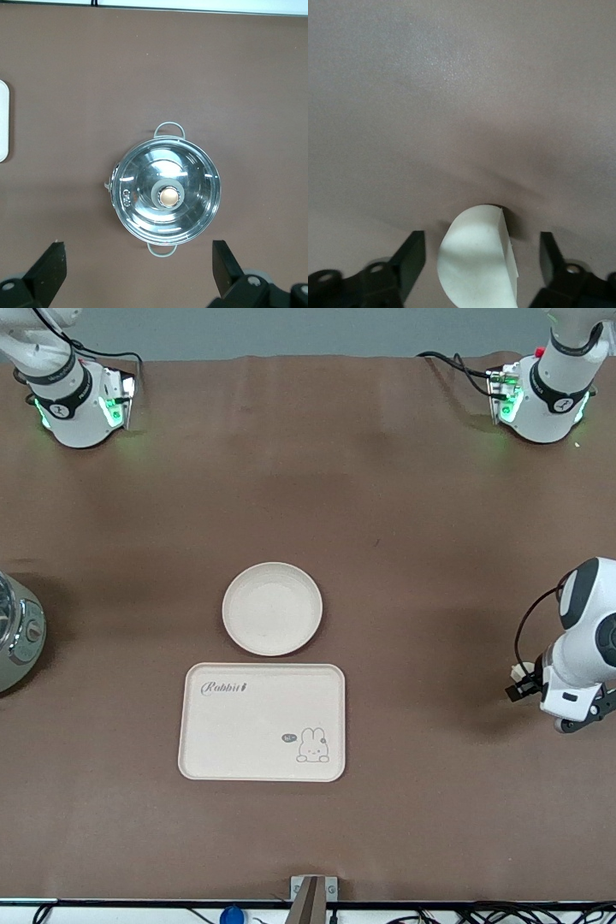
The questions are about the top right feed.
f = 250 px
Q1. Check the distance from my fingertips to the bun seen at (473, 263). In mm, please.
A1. It's 28 millimeters.

